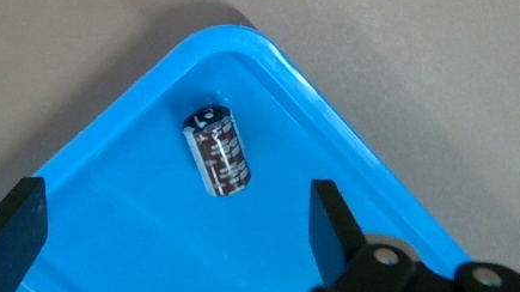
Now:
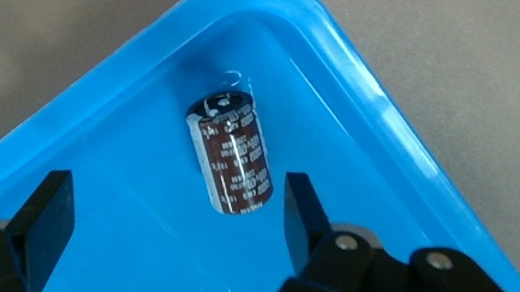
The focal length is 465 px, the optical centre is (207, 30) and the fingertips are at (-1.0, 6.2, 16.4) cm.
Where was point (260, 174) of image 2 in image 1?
[240, 164]
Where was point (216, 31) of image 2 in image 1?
[199, 64]
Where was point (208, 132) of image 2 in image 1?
[200, 139]
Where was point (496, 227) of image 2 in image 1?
[417, 184]
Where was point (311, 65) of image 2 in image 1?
[269, 82]
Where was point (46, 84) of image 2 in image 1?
[72, 116]
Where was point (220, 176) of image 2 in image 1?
[211, 169]
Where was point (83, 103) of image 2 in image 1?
[107, 129]
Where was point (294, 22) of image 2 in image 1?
[254, 56]
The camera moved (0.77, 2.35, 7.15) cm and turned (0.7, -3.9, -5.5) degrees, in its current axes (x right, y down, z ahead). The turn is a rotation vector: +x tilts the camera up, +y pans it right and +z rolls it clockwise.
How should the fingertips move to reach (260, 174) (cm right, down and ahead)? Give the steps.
Match in image 1: (240, 164)
Lens distortion: small
Corrected for the turn = (240, 164) rotated by (-0.7, 3.9, 5.5) degrees = (259, 175)
Parallax in x = 259 - 260 = -1 px, too small to triangulate
Depth: about 19.8 cm
Right of the camera = (x - centre x) * depth / focal length = (260 - 207) * 19.8 / 465 = 2.3 cm
Down from the camera = (y - centre y) * depth / focal length = (174 - 30) * 19.8 / 465 = 6.1 cm
Offset = (right, down, depth) - fingertips = (2.3, 6.1, 19.8) - (-1.0, 6.2, 16.4) = (3.3, -0.1, 3.4) cm
Would closing now pinch that exact spot? no
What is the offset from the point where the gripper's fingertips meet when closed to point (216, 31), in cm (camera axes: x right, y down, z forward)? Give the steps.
Match in image 1: (199, 64)
Lens distortion: small
Corrected for the turn = (199, 64) rotated by (-0.7, 3.9, 5.5) degrees = (227, 70)
Parallax in y = 70 - 31 = 39 px
Pixels from centre = 70 - 30 = 40 px
Depth = (focal length * move down - pixels from centre * move ahead) / parallax = (465 * 2.35 - 40 * 7.15) / 39 = (1092.75 - 286) / 39 = 806.75 / 39 = 20.7 cm
Right of the camera = (x - centre x) * depth / focal length = (216 - 207) * 20.7 / 465 = 0.4 cm
Down from the camera = (y - centre y) * depth / focal length = (31 - 30) * 20.7 / 465 = 0.0 cm
Offset = (right, down, depth) - fingertips = (0.4, 0.0, 20.7) - (-1.0, 6.2, 16.4) = (1.4, -6.2, 4.3) cm
Would closing now pinch that exact spot? no
